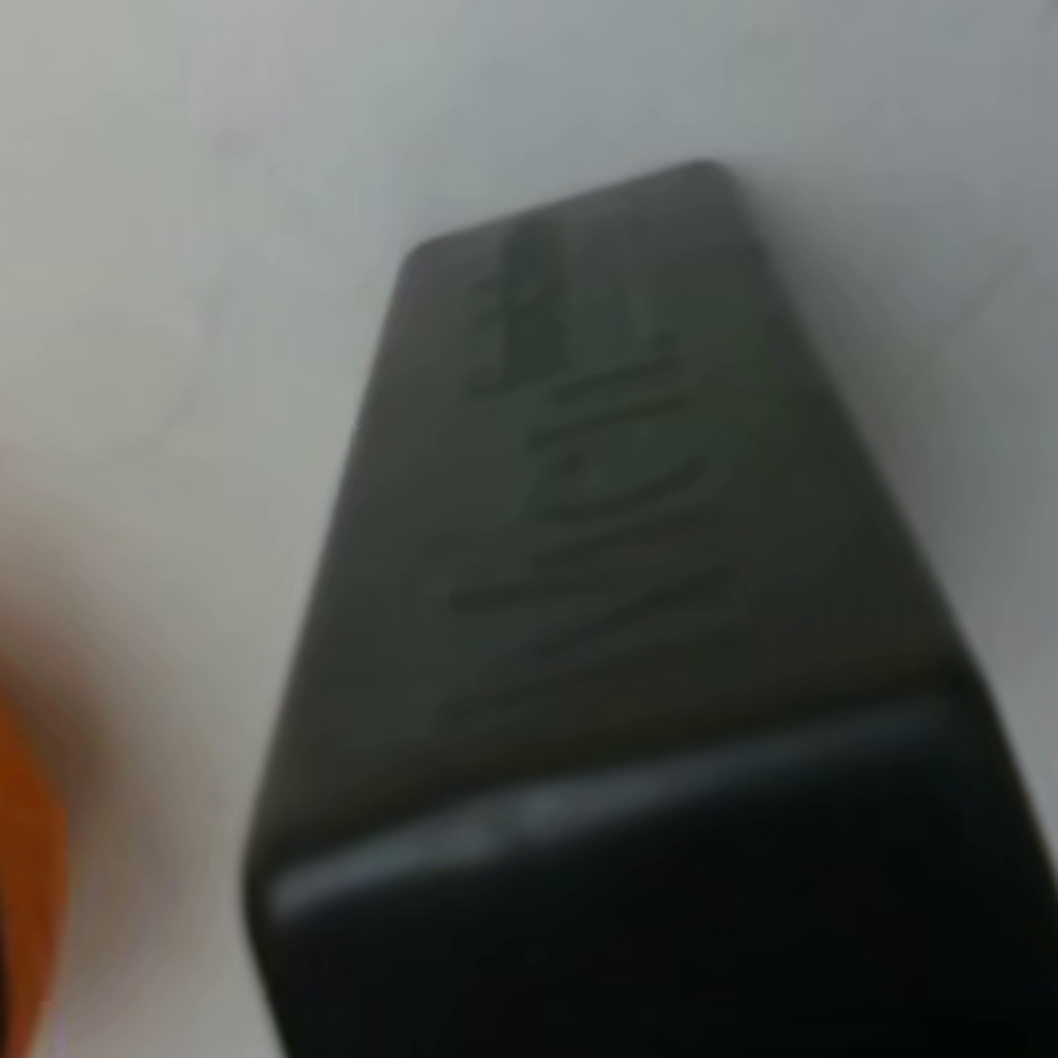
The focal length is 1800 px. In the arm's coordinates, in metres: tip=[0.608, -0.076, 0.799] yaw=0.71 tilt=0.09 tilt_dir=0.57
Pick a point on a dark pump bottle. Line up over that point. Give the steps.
Dark pump bottle: at (621, 561)
Spot straight below the gripper: (532, 459)
Error right in the picture ≈ -0.002 m
Error up in the picture ≈ 0.031 m (measured parallel to the ground, though from here the point appears below the landing spot)
Picture right, in the arm's axes = (cos(yaw), sin(yaw)) = (cos(0.71), sin(0.71)) = (0.758, 0.652)
Picture up, in the arm's axes = (-sin(yaw), cos(yaw)) = (-0.652, 0.758)
Move = error right · picture right + error up · picture up = -0.002 · (0.758, 0.652) + 0.031 · (-0.652, 0.758) = (-0.022, 0.022) m
New position = tip + move = (0.608, -0.076) + (-0.022, 0.022) = (0.586, -0.054) m
Length of the move = √((-0.022)² + 0.022²) = 0.031 m
Lined up before moving (within 0.02 m)? 0.031 ≥ 0.02, so no
